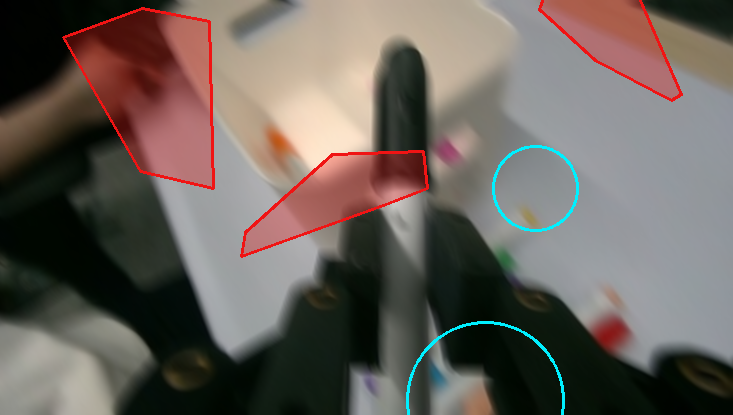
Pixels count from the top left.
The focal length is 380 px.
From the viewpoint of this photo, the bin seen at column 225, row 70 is 15.0 inches away.
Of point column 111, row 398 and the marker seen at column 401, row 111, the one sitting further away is point column 111, row 398.
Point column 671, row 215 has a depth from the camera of 11.6 inches.
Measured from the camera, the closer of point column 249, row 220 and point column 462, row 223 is point column 462, row 223.
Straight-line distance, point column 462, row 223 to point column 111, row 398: 15.2 inches.
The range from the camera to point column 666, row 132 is 13.1 inches.
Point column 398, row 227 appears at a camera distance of 3.9 inches.
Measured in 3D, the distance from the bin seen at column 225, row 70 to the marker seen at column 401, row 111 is 12.9 inches.
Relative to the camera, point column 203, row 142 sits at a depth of 17.7 inches.
